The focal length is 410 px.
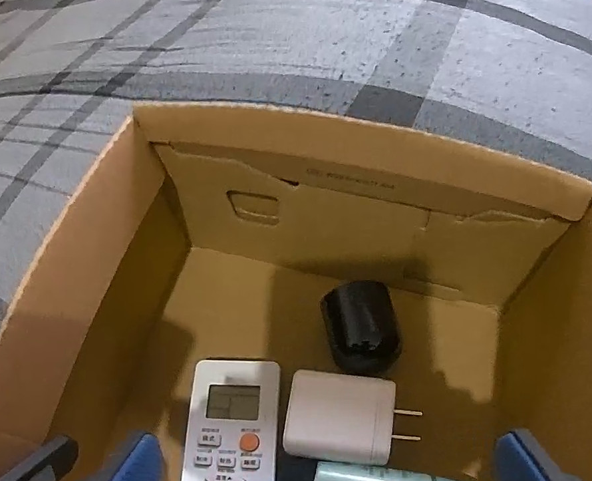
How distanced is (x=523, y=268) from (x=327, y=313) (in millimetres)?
108

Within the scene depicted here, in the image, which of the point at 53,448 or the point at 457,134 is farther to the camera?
the point at 457,134

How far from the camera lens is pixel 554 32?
434 mm

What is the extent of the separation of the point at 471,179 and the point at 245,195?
116 mm

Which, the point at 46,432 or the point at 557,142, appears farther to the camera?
the point at 557,142

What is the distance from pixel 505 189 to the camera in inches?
6.04

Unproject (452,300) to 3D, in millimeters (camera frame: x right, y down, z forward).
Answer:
(94, 34, 233)

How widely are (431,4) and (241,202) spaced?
1.441 feet

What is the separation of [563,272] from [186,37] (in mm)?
487

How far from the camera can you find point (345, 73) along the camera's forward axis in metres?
0.373

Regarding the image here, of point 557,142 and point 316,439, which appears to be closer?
point 316,439

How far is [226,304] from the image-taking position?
0.809 ft

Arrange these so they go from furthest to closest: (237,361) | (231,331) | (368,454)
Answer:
(231,331) > (237,361) > (368,454)

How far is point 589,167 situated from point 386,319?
0.839ft

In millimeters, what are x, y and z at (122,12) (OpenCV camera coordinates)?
(-285, -383, 551)

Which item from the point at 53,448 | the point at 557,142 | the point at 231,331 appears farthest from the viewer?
the point at 557,142

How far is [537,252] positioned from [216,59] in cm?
38.2

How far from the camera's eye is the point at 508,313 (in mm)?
216

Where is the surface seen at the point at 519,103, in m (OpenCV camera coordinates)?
(0.212, -0.144, 0.343)

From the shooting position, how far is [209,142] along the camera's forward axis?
188 millimetres

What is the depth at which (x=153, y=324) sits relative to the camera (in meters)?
0.238

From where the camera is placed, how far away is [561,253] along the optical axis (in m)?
0.160

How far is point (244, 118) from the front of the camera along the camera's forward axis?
0.174 metres
